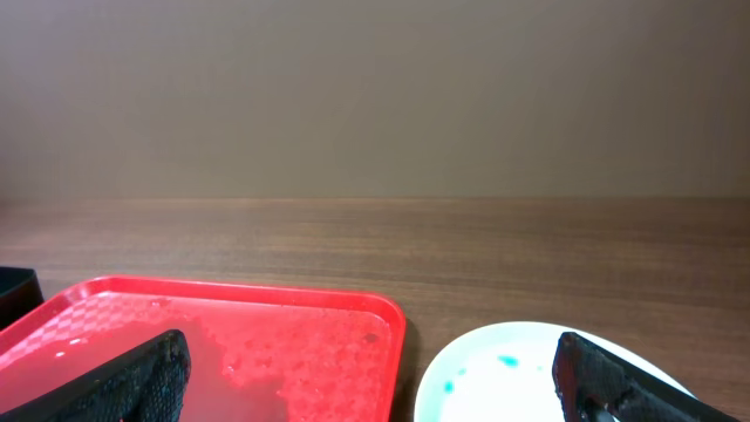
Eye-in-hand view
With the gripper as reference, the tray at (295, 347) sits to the left.
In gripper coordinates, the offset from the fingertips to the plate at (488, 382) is 0.088 meters to the right, 0.168 meters down and 0.136 meters forward.
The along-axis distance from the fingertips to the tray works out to 0.192 meters.
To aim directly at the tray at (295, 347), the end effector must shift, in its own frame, down.
